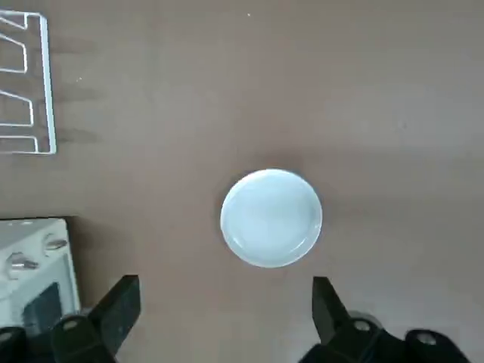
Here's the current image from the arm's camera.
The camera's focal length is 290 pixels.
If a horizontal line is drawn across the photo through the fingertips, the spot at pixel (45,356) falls below it.
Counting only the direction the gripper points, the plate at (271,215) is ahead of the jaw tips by 38.4 cm.
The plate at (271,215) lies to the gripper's right.
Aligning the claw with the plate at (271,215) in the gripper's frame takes 5.3 cm to the right and 5.3 cm down.
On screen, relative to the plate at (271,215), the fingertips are lower.
